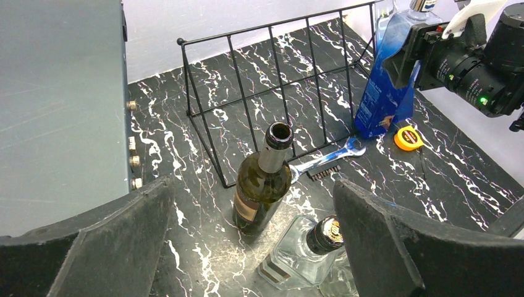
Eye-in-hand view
Q: distance gripper fingertips→the dark wine bottle at (264, 172) (mm)?
A: 181 millimetres
